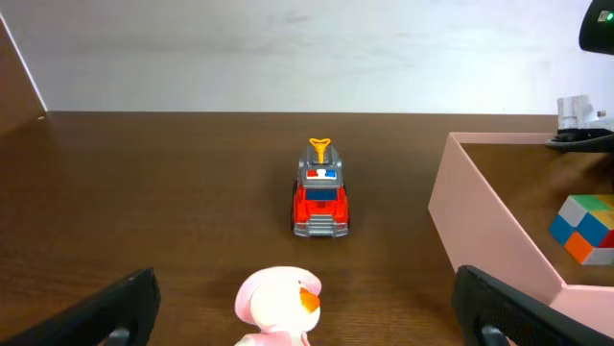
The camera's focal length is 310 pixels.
Does forward motion of 400 mm put the gripper's fingertips on the far side of the point level with the red toy fire truck? Reply YES or NO. -> YES.
From the gripper's fingertips, is the pink duck toy at most 90 mm away in a straight line? Reply YES or NO. -> NO.
Tell me if the fingertips are on the left or right side of the red toy fire truck as seen in the image. -> Left.
In the image, should the red toy fire truck move up or down to reach the pink duck toy? -> Down.
